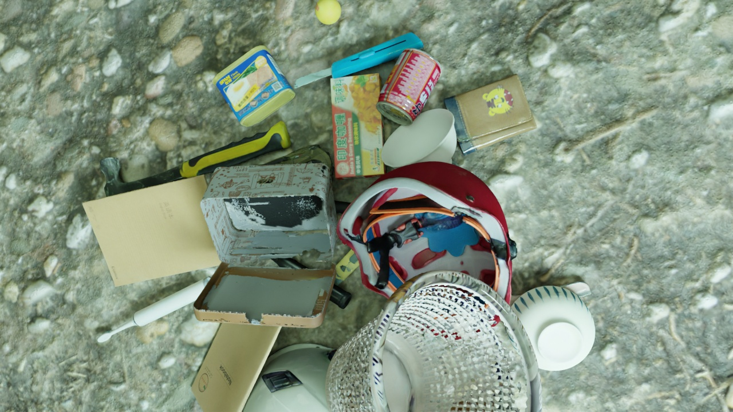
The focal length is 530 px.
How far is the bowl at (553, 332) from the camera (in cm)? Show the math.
Opposite edges: (553, 285), (553, 371)
Actual span across the view ~ 11.6 cm
Apparent span = 371 - 285 = 86 px
Depth = focal length * actual span / apparent span = 530 * 11.6 / 86 = 71.5 cm
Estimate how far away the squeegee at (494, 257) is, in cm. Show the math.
Opposite edges: (401, 213), (591, 315)
Actual span across the view ~ 31.3 cm
Apparent span = sqrt((591 - 401)**2 + (315 - 213)**2) = 216 px
Depth = focal length * actual span / apparent span = 530 * 31.3 / 216 = 76.8 cm
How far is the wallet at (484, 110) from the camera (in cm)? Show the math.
Opposite edges: (455, 127), (527, 101)
Actual span across the view ~ 11.3 cm
Apparent span = sqrt((527 - 455)**2 + (127 - 101)**2) = 77 px
Depth = focal length * actual span / apparent span = 530 * 11.3 / 77 = 77.8 cm
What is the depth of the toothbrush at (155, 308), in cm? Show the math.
Opposite edges: (97, 340), (204, 287)
Actual span across the view ~ 19.4 cm
Apparent span = sqrt((204 - 97)**2 + (340 - 287)**2) = 119 px
Depth = focal length * actual span / apparent span = 530 * 19.4 / 119 = 86.4 cm
